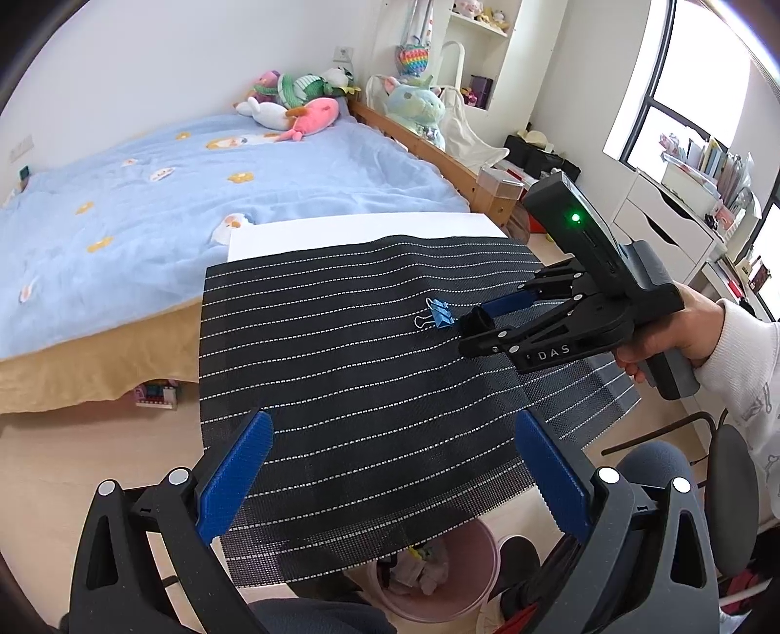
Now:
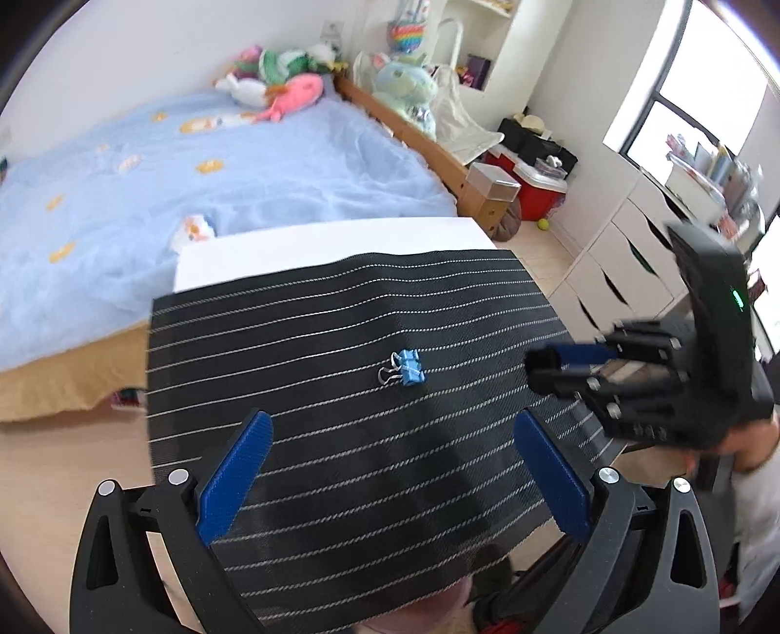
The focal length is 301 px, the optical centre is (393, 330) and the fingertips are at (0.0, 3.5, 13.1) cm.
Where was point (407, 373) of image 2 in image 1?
[439, 316]
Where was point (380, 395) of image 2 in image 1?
[416, 338]
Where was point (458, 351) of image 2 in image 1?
[482, 307]
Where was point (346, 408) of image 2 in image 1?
[387, 354]
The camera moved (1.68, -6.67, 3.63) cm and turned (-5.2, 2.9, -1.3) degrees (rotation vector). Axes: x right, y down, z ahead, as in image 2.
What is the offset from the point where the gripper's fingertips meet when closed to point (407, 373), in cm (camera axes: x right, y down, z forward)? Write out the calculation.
Same point in image 1: (439, 316)
Lens distortion: small
Corrected for the turn = (439, 316) rotated by (5.2, -2.9, 1.3) degrees = (424, 289)
Disparity in y = 289 - 373 = -84 px
Pixels from centre = 289 - 330 = -41 px
Depth = (focal length * move down - pixels from centre * move ahead) / disparity = (301 * (-6.67) - (-41) * 3.63) / (-84) = (-2007.67 - (-148.83)) / (-84) = -1858.84 / (-84) = 22.1 cm
Right of the camera = (x - centre x) * depth / focal length = (407 - 393) * 22.1 / 301 = 1.0 cm
Down from the camera = (y - centre y) * depth / focal length = (373 - 330) * 22.1 / 301 = 3.2 cm
Offset = (right, down, depth) - fingertips = (1.0, 3.2, 22.1) - (0.0, 3.5, 13.1) = (1.0, -0.3, 9.0) cm
Is that point where the fingertips would close? no
